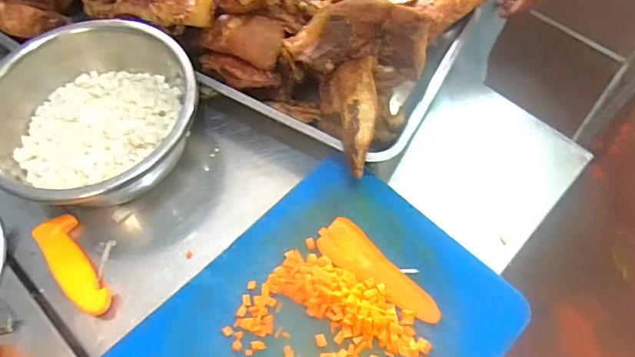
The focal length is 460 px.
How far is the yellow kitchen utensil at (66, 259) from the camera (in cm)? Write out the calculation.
Endpoints: (50, 219), (98, 316)
True size ≈ 12.6 cm
Size in the image = √((98 − 50)² + (316 − 219)²) = 108 px
Distance = focal length × true size ÷ size in the image = 460 × 12.6 ÷ 108 = 53.7 cm
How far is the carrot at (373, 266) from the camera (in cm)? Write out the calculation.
Endpoints: (323, 227), (440, 320)
True size ≈ 16.9 cm
Size in the image = √((440 − 323)² + (320 − 227)²) = 149 px
Distance = focal length × true size ÷ size in the image = 460 × 16.9 ÷ 149 = 52.2 cm
